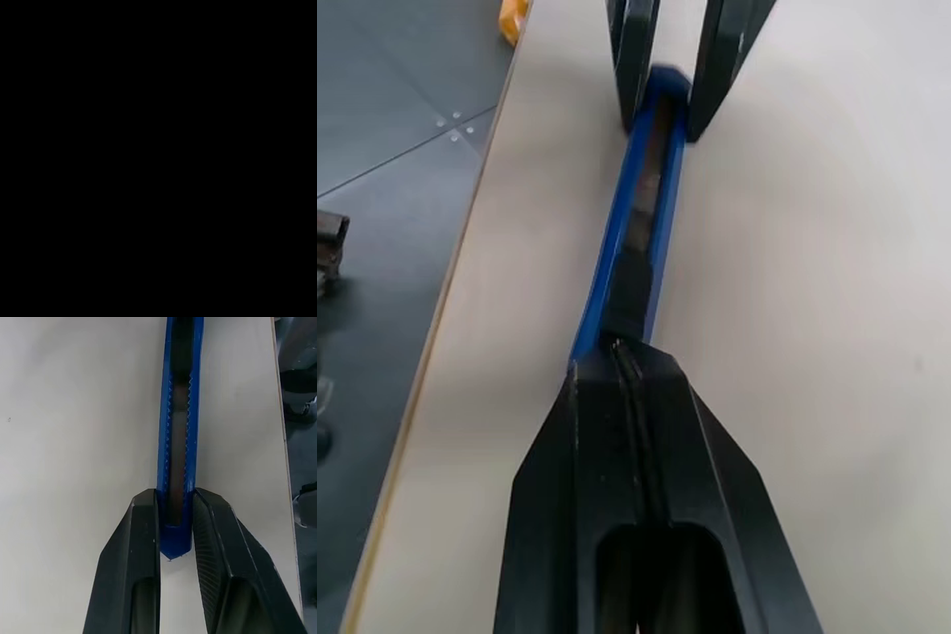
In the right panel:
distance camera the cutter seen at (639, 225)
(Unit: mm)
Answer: 121 mm.
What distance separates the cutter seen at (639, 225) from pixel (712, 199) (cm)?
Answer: 4.2 cm.
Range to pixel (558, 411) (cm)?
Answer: 7.4 cm.
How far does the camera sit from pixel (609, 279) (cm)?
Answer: 10.8 cm.
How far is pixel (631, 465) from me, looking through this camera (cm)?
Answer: 6.3 cm.
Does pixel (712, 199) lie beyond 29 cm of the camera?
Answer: Nope.
